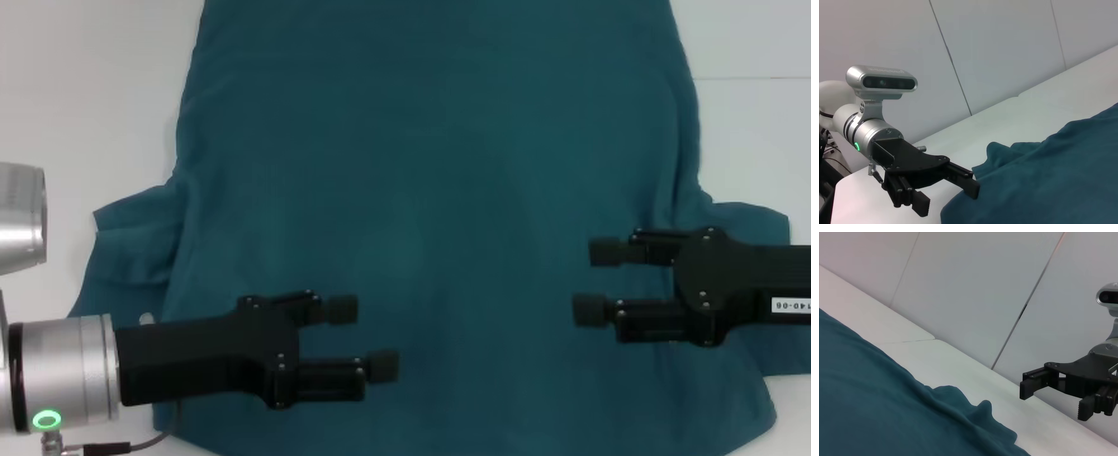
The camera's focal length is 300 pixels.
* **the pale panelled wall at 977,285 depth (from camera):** 33 inches
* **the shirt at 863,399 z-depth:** 16 inches
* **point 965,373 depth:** 28 inches
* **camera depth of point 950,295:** 35 inches
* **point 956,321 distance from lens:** 34 inches
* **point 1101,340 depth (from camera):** 29 inches
